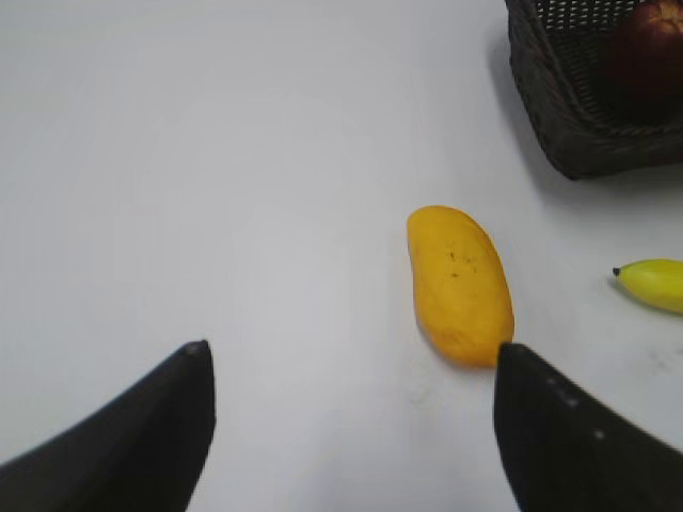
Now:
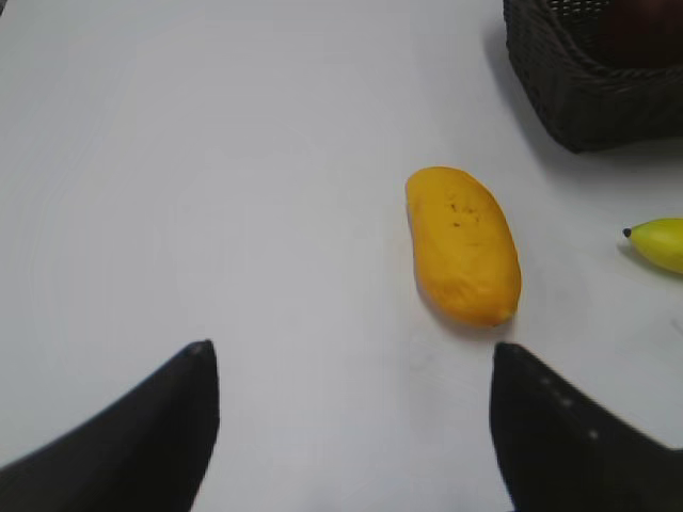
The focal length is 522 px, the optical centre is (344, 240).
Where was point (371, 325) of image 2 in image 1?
[375, 362]
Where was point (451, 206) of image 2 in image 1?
[450, 255]
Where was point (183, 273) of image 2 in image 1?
[200, 312]
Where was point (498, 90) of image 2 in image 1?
[501, 109]
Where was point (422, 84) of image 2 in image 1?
[425, 104]
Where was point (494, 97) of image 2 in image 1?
[496, 117]
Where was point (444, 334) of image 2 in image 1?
[441, 369]
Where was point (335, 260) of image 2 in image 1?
[341, 297]
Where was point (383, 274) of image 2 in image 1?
[386, 310]
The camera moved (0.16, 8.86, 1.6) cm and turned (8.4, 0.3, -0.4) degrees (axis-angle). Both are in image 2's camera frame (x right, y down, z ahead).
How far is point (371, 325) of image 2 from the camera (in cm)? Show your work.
Same point in image 1: (375, 362)
Lens distortion: small
Without the rotation = (375, 362) rotated by (-8.4, -0.3, 0.4) degrees = (372, 446)
Shift in y = 446 - 325 = 121 px
Pixels from centre = 446 - 240 = 206 px
Depth = (focal length * move down - pixels from centre * move ahead) / shift = (522 * 8.86 - 206 * 1.6) / 121 = (4624.92 - 329.6) / 121 = 4295.32 / 121 = 35.5 cm
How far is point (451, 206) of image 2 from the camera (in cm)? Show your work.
Same point in image 1: (450, 255)
Lens distortion: small
Without the rotation = (450, 255) rotated by (-8.4, -0.3, 0.4) degrees = (448, 333)
Shift in y = 333 - 206 = 127 px
Pixels from centre = 333 - 240 = 93 px
Depth = (focal length * move down - pixels from centre * move ahead) / shift = (522 * 8.86 - 93 * 1.6) / 127 = (4624.92 - 148.8) / 127 = 4476.12 / 127 = 35.2 cm
